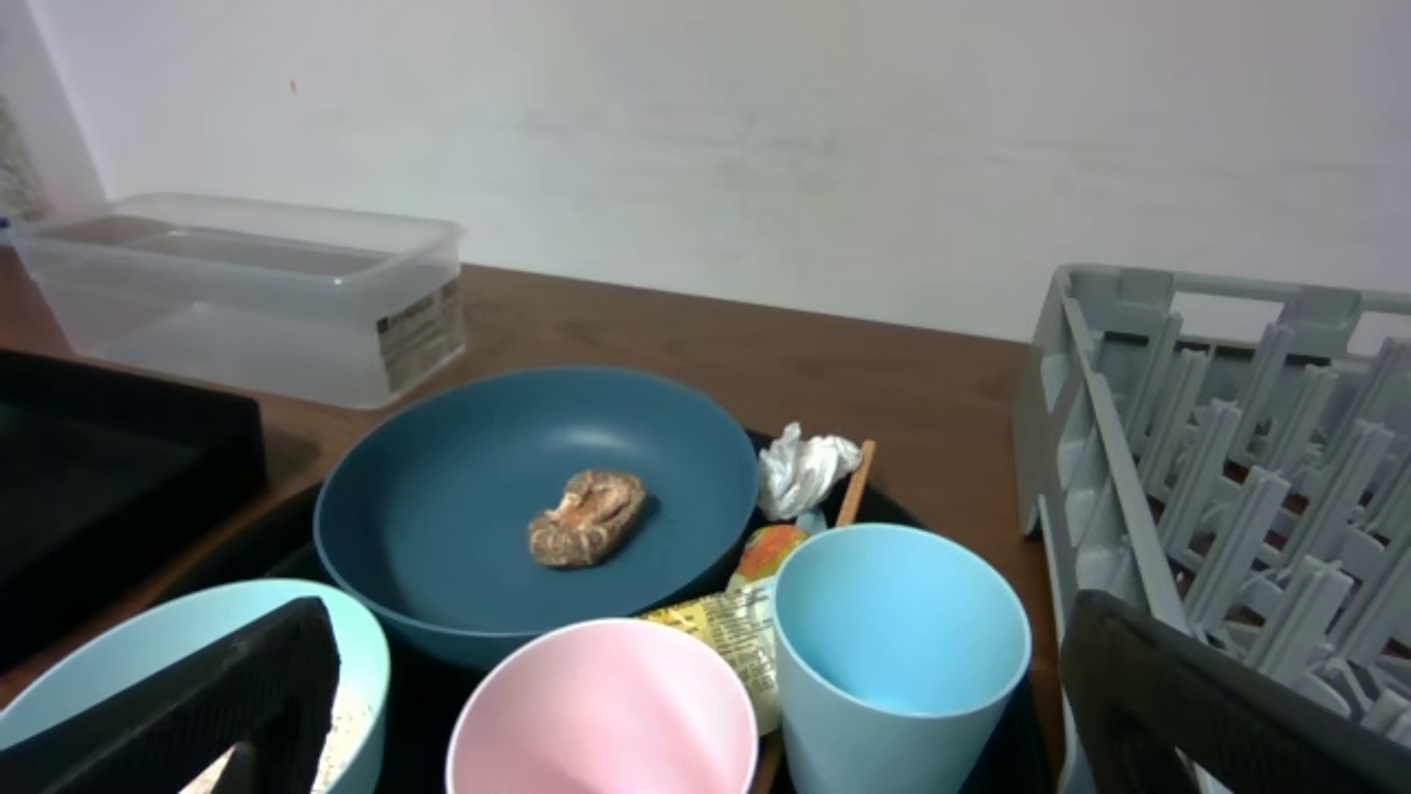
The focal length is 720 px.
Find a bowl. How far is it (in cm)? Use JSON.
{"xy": [437, 488], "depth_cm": 38.2}
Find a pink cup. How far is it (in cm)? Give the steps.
Pixel: (609, 713)
Opposite edges: (466, 706), (750, 706)
Apparent span = 750 - 466 = 284 px
Real span: about 7.9 cm
Distance = focal length * real span / apparent span = 720 * 7.9 / 284 = 20.0 cm
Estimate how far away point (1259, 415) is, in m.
0.413
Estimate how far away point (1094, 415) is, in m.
0.296
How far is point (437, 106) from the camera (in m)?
0.673
